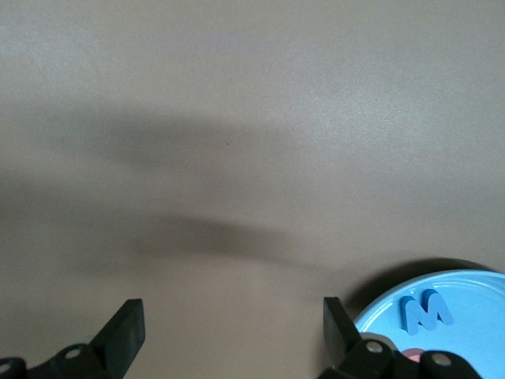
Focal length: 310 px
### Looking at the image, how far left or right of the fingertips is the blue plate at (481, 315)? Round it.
Estimate: 20 cm to the right.

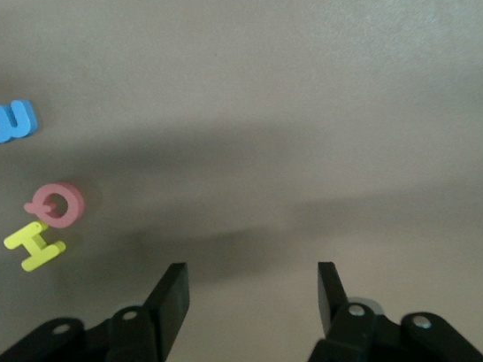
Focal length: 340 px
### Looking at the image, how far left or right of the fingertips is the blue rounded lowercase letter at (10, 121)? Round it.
Estimate: 17 cm to the left.

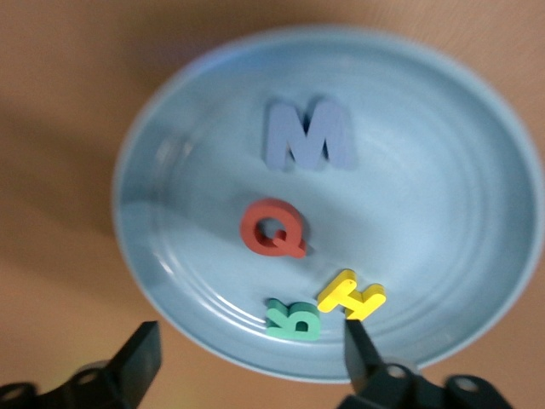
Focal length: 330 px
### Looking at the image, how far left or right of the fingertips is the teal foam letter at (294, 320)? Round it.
Estimate: 2 cm to the right.

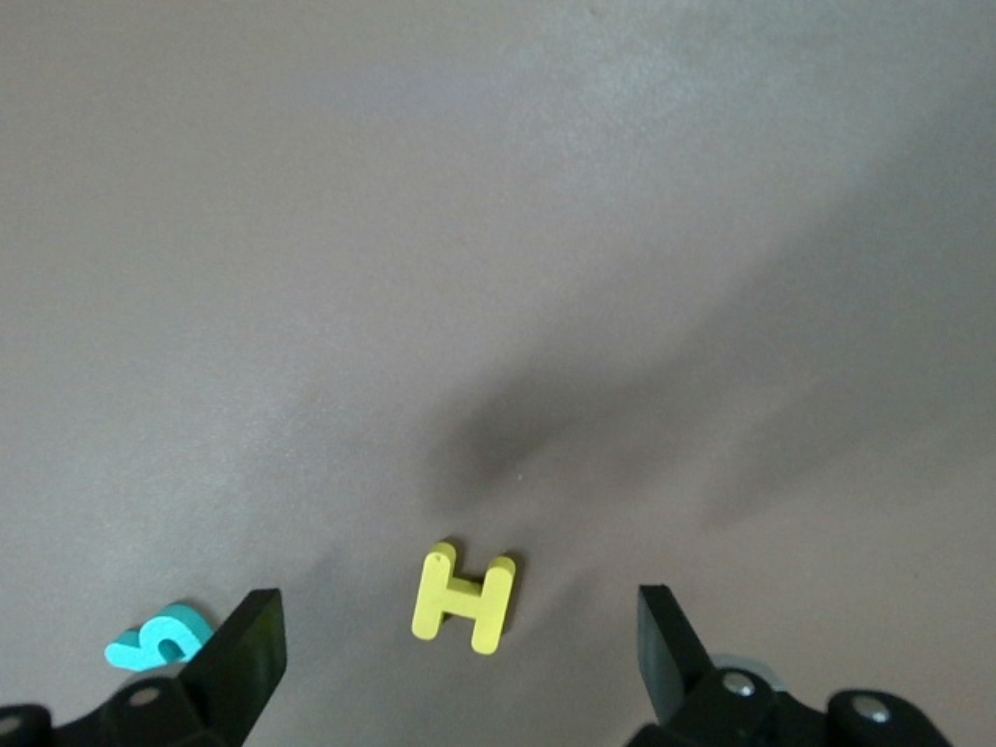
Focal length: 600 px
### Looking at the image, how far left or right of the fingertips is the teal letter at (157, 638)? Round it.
Estimate: 11 cm to the left.

